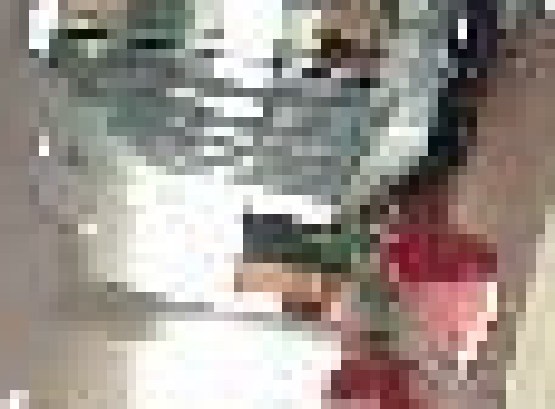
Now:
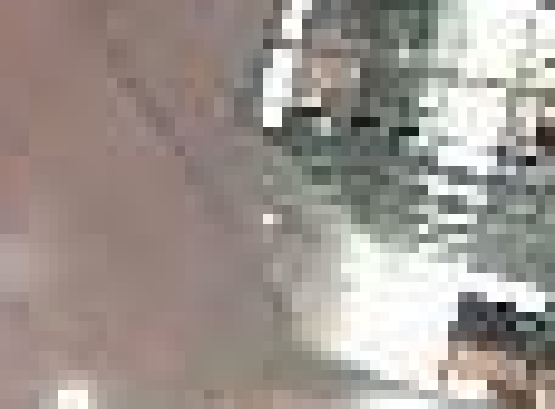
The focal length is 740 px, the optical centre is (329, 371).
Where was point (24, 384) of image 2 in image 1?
out of view
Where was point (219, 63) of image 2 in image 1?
out of view
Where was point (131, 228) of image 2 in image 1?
out of view
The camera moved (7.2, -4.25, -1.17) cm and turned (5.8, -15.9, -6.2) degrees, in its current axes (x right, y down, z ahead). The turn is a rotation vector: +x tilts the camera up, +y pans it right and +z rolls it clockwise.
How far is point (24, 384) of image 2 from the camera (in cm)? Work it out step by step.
Match in image 1: out of view, so can't triangulate
Estimated depth ≈ 338.3 cm
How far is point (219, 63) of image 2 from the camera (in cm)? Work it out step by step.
Match in image 1: out of view, so can't triangulate
Estimated depth ≈ 420.8 cm
